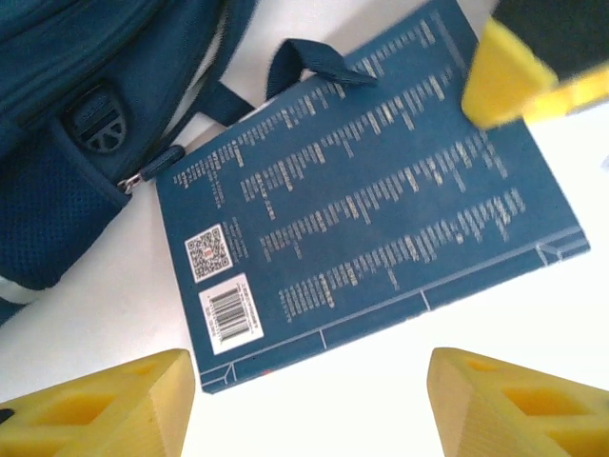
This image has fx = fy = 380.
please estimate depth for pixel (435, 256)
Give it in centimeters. Estimated at 16.2 cm.
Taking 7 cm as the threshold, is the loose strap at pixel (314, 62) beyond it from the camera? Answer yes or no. Yes.
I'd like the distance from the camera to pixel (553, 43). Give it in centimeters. Pixel (553, 43) sits about 12.1 cm away.
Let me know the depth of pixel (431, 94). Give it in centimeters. 16.9 cm or so.
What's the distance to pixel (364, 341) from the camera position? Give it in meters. It's roughly 0.229 m from the lens.
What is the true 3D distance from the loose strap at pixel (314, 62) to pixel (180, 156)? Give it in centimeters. The distance is about 9.9 cm.
